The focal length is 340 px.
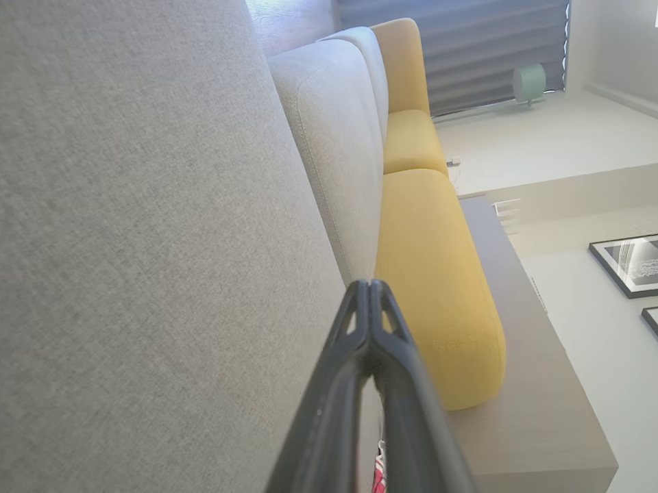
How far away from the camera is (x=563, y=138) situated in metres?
2.235

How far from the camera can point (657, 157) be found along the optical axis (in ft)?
5.578

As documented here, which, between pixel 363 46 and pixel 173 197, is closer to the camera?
pixel 173 197

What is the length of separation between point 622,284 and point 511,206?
72.5 cm

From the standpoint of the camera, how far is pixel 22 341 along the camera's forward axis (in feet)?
0.399

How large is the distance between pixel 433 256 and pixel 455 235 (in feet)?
0.509

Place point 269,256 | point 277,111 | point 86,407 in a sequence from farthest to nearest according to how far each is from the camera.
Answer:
point 277,111 > point 269,256 > point 86,407

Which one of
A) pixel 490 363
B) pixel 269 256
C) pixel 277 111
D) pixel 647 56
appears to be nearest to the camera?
pixel 269 256

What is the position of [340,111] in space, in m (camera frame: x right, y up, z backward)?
(0.027, 0.302, -0.761)

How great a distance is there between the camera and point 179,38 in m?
0.226

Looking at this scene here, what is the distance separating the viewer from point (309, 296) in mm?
348

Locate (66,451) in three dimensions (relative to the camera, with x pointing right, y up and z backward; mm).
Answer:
(-99, -77, -128)

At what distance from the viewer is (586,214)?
6.159 ft

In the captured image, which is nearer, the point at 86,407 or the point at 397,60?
the point at 86,407

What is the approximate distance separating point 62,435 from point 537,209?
2260mm

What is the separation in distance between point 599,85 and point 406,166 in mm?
2696

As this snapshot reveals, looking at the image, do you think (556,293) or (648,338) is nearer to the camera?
(648,338)

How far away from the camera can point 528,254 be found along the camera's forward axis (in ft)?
5.795

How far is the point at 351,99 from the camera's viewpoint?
0.918 meters

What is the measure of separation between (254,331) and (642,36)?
3.647 meters

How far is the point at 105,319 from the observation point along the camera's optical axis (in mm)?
150

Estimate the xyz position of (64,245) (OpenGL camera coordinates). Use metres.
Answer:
(-0.102, 0.000, -0.139)

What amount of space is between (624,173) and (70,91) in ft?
7.912
